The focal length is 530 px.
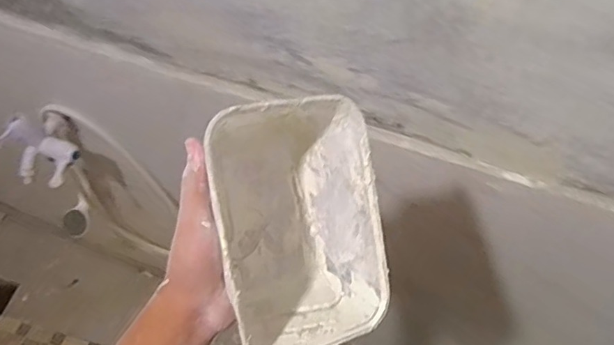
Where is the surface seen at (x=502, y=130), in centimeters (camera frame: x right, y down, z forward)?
(21.5, -4.6, 58.3)

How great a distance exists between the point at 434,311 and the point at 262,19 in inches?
42.43

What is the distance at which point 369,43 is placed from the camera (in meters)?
0.564

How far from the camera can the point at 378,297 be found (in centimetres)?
40.1

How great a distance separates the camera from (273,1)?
0.573 m

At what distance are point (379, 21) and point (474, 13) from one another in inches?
3.77

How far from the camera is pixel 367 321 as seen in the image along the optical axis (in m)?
0.395

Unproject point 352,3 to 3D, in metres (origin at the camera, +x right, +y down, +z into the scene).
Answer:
(0.046, -0.170, 0.534)

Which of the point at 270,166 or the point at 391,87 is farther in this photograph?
the point at 391,87

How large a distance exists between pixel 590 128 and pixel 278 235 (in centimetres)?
33.6

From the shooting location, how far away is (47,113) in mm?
1002

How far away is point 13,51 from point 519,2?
1.287m

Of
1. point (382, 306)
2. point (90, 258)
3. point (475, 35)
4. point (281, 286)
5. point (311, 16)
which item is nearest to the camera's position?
point (382, 306)

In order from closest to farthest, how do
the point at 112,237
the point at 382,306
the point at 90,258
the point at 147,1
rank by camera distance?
the point at 382,306 < the point at 147,1 < the point at 112,237 < the point at 90,258

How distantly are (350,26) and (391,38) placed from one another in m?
0.046

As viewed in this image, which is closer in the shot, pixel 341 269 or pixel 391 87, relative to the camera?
pixel 341 269

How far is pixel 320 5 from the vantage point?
55.9 cm

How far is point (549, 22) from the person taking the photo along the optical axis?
456 millimetres

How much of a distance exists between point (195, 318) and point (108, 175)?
869mm

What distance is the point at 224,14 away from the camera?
2.025 ft

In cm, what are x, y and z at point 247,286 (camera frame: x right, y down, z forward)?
(-4.8, 9.1, 42.4)

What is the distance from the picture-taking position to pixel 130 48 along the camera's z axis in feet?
2.508
